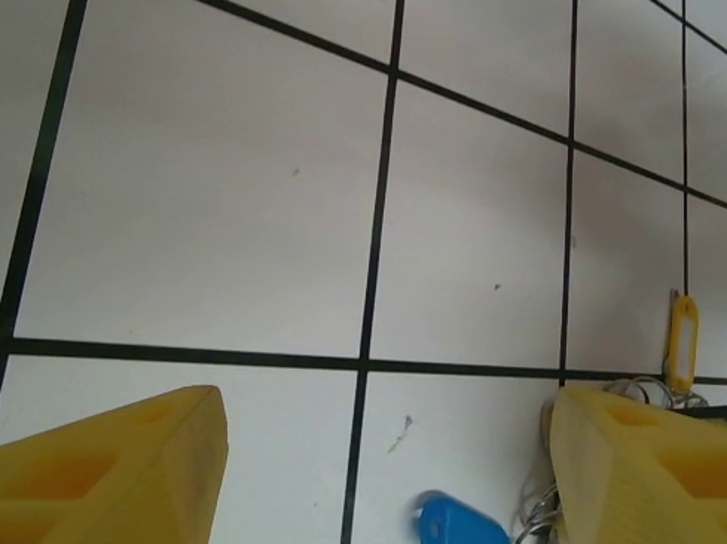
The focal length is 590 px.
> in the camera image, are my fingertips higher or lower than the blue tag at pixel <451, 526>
higher
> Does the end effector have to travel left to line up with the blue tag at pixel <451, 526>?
no
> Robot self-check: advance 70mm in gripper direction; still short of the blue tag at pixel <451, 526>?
no
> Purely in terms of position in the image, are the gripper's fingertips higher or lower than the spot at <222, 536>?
higher
